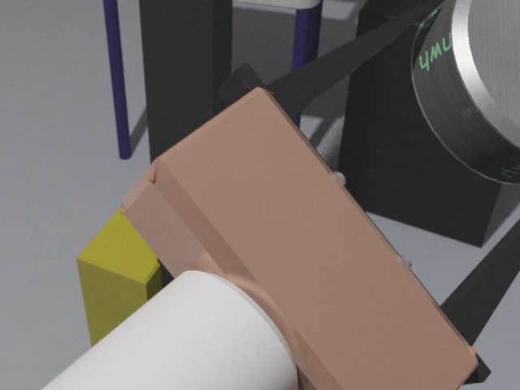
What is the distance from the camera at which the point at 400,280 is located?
9.42 inches

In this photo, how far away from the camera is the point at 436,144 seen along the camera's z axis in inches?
58.70

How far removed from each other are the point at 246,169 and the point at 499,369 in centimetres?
127.4

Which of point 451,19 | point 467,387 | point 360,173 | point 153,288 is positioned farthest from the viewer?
point 360,173

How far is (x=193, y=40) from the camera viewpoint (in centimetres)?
84.8

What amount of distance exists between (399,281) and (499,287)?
5.4 centimetres

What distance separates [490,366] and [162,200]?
1.284 m

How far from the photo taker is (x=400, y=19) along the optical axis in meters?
0.294

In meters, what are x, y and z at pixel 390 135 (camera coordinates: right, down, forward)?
(0.256, -0.117, 1.523)

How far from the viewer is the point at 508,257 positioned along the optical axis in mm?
280

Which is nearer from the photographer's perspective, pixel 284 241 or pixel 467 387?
pixel 284 241

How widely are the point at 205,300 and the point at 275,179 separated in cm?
4.3

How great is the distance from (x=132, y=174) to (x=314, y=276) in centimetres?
154.1

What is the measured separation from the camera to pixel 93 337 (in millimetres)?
1251

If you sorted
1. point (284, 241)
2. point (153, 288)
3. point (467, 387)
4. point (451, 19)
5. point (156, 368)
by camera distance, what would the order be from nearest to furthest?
1. point (156, 368)
2. point (284, 241)
3. point (451, 19)
4. point (153, 288)
5. point (467, 387)

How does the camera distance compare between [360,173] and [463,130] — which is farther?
[360,173]

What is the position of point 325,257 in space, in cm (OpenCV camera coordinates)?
(1.9, 1.9, 23.1)

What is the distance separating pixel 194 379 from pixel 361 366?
53 millimetres

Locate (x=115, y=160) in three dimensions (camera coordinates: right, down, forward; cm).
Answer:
(-32.9, -7.9, 177.0)

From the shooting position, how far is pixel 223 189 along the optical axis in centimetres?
22.4

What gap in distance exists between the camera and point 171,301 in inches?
8.53

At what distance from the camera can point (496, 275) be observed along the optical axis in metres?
0.275

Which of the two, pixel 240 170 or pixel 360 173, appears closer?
pixel 240 170
